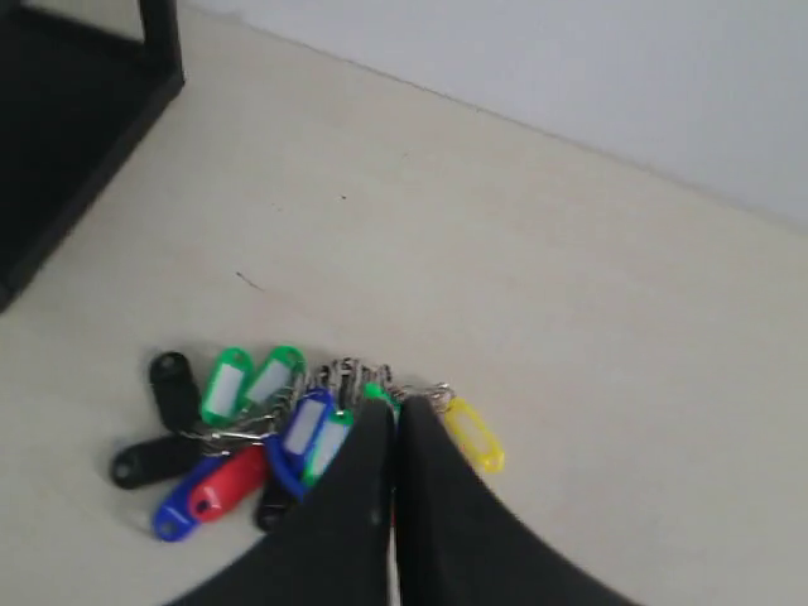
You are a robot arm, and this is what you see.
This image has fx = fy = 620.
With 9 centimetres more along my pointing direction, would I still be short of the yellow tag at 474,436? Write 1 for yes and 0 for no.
1

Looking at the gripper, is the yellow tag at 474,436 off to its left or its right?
The yellow tag at 474,436? right.

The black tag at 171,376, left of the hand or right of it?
Left, judging by the image.

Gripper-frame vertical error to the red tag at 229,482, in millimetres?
For the arm to point straight at the red tag at 229,482, its up/down shift in gripper coordinates is 142 millimetres down.

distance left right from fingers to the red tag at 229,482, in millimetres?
Roughly 87 millimetres left for the red tag at 229,482.

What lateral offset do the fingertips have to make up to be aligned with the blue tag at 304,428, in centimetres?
5.0 centimetres left to line up with the blue tag at 304,428.

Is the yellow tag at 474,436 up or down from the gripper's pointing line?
To aim directly at the yellow tag at 474,436, the end effector must shift, in its own frame, down.

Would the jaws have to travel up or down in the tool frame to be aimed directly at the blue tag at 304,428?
For pointing at the blue tag at 304,428, the required vertical shift in the gripper's own frame is down.

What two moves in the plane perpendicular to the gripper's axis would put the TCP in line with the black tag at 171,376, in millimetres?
To center the black tag at 171,376 on the tool axis, the gripper moves 126 millimetres left and 103 millimetres down.

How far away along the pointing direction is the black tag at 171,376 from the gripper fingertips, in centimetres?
I'd say 20.9 centimetres.

